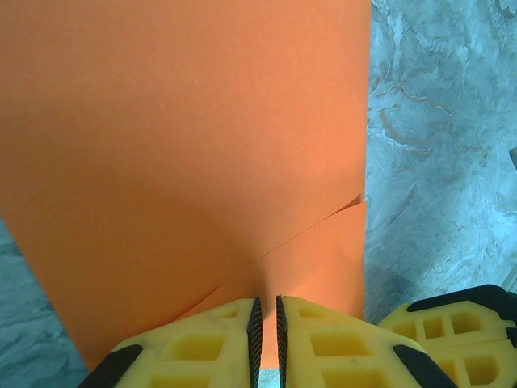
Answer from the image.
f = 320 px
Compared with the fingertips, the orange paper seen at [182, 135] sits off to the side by 18 mm to the left.
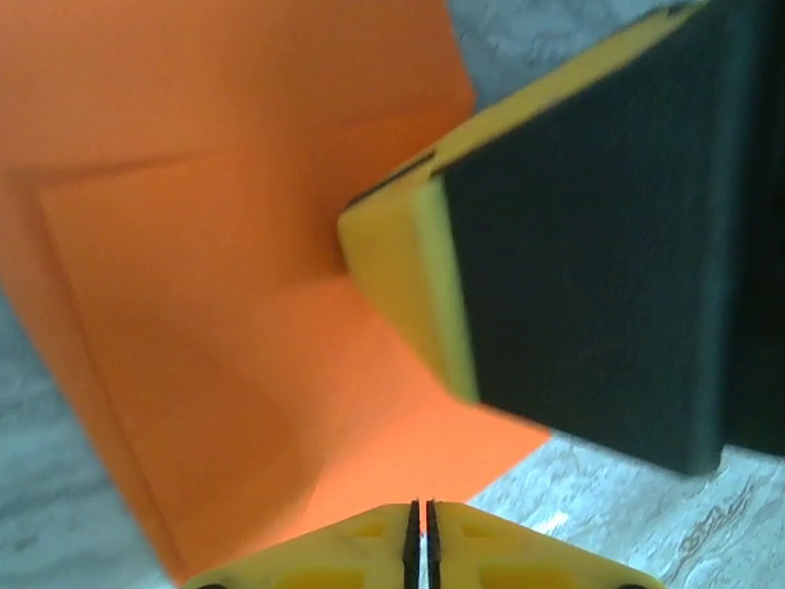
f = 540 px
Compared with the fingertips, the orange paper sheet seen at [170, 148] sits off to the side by 42 mm to the left.
